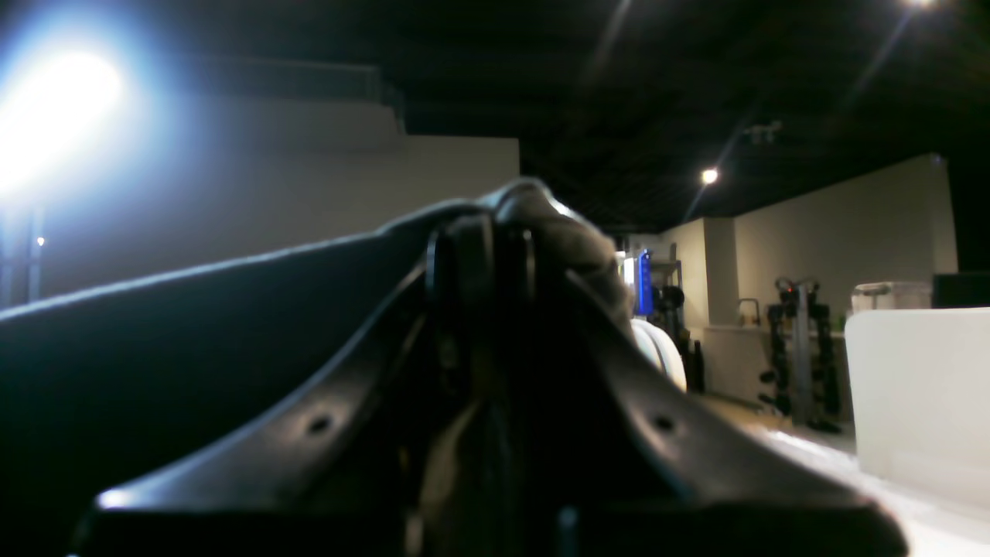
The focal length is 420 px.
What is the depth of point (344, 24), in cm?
294.9
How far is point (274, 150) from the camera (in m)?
3.554
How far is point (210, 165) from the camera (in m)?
3.338
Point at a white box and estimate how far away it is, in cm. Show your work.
Location: (916, 394)
Endpoints: (917, 309), (917, 489)
Span in pixels = 489 − 309 = 180 px
Actual span ≈ 45.7 cm
Distance from the camera = focal length × actual span ÷ span in pixels = 420 × 45.7 ÷ 180 = 106.6 cm
